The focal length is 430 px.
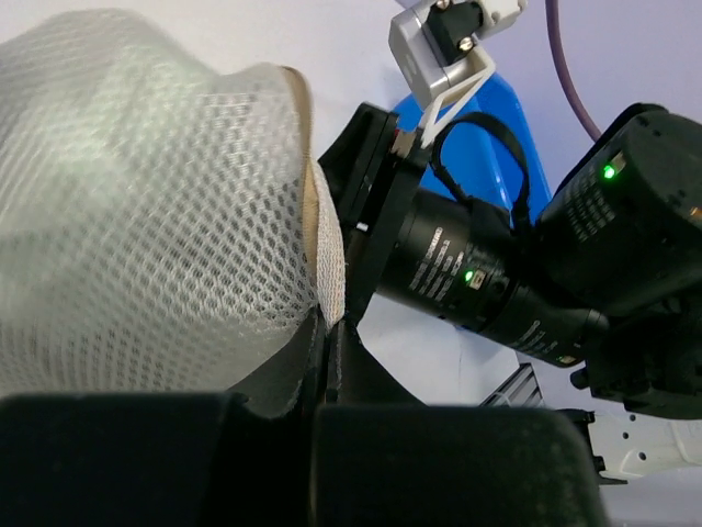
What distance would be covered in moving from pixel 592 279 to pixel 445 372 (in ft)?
1.311

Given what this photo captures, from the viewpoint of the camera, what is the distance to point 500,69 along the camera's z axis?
2.601ft

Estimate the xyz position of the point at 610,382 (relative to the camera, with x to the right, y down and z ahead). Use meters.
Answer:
(0.124, 0.055, 0.202)

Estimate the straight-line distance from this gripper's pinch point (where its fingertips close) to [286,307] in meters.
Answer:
0.017

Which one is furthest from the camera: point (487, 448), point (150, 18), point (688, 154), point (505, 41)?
point (505, 41)

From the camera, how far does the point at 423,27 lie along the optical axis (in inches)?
7.15

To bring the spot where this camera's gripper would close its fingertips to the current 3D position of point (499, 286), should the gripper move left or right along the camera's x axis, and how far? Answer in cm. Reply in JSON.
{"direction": "right", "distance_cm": 7.1}

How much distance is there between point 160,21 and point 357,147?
0.848 feet

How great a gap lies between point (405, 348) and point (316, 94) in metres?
0.300

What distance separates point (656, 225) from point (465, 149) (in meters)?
0.426

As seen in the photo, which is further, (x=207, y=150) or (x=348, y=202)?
(x=348, y=202)

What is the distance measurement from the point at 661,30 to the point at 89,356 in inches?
33.60

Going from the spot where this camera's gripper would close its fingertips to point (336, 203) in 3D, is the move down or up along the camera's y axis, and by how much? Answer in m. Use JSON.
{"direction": "up", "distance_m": 0.044}

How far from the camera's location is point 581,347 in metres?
0.193

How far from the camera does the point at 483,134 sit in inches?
20.10

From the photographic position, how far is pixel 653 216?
0.425 feet

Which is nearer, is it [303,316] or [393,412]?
[393,412]

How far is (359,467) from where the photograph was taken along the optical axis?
0.030m

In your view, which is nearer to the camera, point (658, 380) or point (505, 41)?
point (658, 380)

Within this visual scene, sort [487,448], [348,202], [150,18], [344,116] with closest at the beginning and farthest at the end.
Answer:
[487,448]
[348,202]
[150,18]
[344,116]

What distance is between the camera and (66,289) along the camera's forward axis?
14.8 centimetres

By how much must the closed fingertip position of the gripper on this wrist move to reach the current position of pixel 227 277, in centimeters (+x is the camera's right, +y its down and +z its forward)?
(-3.7, -1.4, 0.3)

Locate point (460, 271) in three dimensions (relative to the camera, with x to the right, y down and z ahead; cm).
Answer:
(4.8, 0.2, 18.5)

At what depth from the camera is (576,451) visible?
31 mm

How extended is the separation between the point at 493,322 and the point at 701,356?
3.40 inches

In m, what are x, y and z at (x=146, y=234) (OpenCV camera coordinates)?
(-0.071, -0.011, 0.150)

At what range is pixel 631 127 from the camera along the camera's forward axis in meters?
0.137
